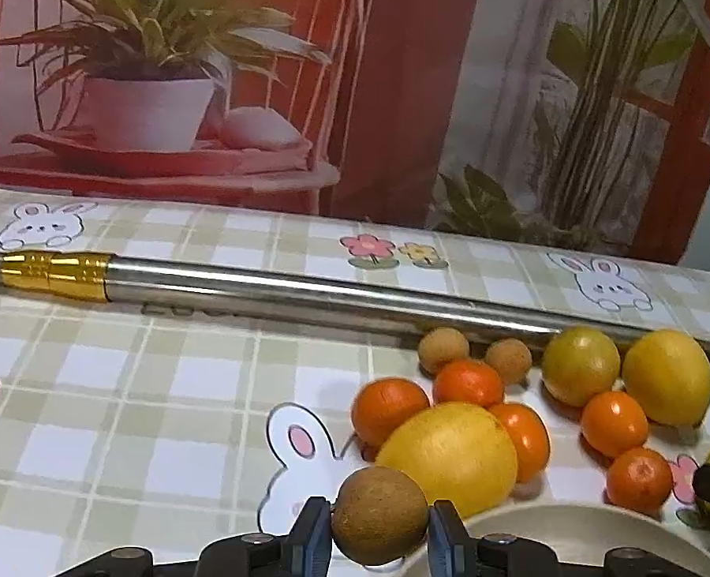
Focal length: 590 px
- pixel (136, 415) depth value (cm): 26.6
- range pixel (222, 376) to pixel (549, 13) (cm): 50.7
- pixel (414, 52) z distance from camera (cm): 57.3
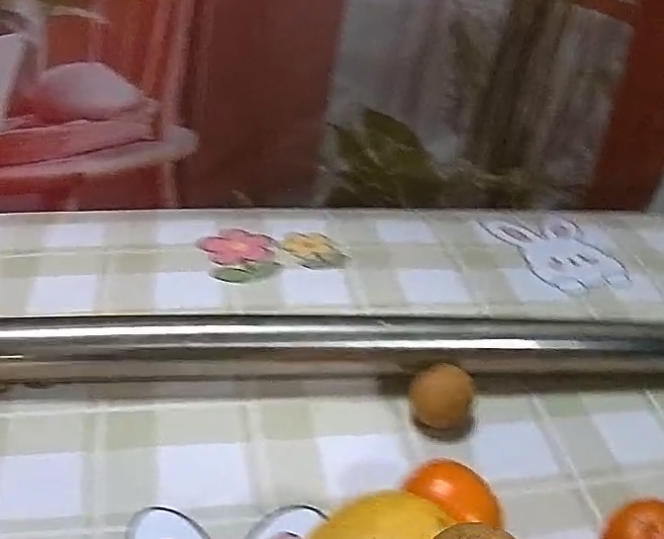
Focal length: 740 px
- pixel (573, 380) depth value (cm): 33.3
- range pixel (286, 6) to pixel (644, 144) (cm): 39.6
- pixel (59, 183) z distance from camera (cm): 57.9
